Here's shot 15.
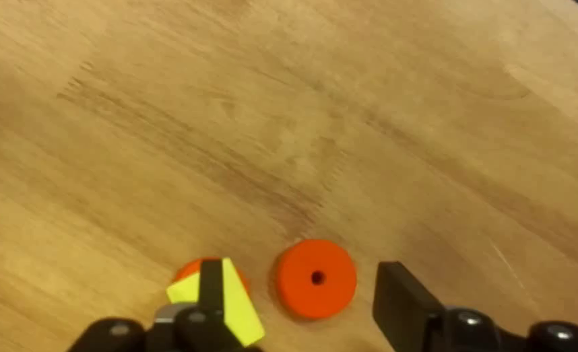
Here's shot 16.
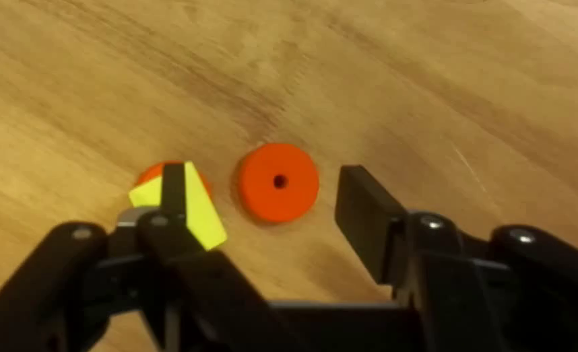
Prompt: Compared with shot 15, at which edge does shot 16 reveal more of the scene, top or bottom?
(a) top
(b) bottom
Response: b

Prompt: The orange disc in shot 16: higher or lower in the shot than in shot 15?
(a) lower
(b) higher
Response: b

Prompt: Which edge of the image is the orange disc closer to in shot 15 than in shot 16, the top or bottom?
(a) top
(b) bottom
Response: b

